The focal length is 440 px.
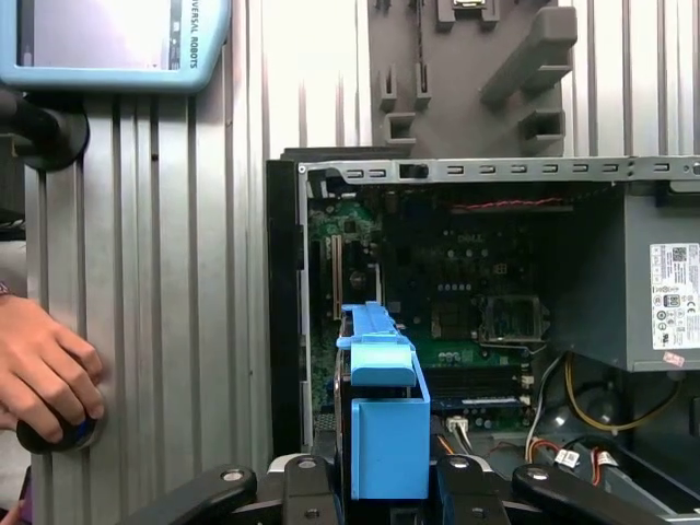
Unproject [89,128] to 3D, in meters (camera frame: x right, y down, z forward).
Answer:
(-0.278, -0.150, 0.463)

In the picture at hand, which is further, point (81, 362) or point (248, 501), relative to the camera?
point (81, 362)

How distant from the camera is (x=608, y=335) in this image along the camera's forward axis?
0.336m

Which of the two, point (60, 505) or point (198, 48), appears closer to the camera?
point (198, 48)

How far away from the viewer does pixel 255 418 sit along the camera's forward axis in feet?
1.532

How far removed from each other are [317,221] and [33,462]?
39.9 centimetres

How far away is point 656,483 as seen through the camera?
0.375 metres

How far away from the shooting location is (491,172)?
11.66 inches

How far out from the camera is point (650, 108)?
1.568ft

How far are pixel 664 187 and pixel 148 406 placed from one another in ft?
1.678

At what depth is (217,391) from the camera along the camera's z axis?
46.6cm

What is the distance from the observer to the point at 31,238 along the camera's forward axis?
46.1cm

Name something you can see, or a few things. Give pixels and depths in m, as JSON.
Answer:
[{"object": "dark round knob", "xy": [35, 440], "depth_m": 0.408}]

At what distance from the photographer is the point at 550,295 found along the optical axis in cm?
42.5

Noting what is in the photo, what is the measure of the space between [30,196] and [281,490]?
1.641ft

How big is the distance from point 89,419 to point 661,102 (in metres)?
0.701

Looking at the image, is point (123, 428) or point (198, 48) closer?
point (198, 48)

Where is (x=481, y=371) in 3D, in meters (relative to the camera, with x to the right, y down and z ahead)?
(0.139, 0.108, 0.449)
